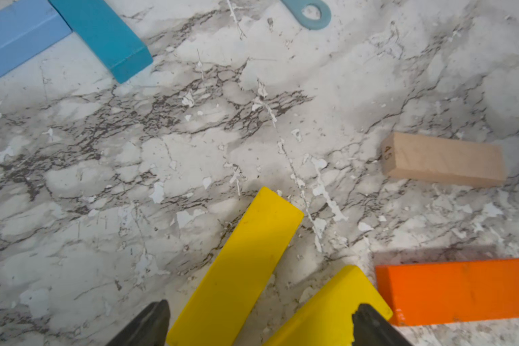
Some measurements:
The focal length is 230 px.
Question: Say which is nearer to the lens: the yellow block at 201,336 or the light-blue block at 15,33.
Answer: Pretty sure it's the yellow block.

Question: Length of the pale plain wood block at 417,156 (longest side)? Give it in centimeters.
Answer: Estimated 8cm.

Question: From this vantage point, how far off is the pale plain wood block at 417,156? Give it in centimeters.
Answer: 15cm.

